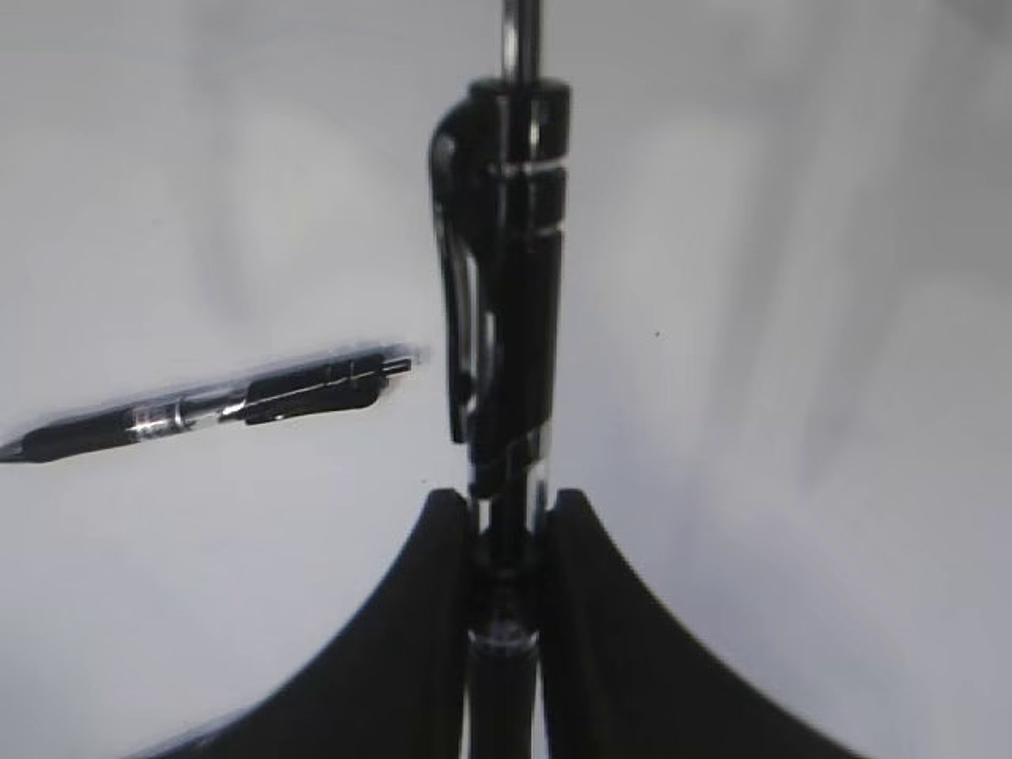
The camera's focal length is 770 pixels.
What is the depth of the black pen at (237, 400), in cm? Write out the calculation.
Real size ≈ 13.1 cm
Edge pixels: (21, 438), (404, 372)
Apparent size = √((404 - 21)² + (438 - 372)²) = 389 px
Distance from the camera = focal length · real size / apparent size = 770 · 13.1 / 389 = 25.9 cm
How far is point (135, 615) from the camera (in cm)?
27.2
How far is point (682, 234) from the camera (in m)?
0.227
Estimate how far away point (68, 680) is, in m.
0.280
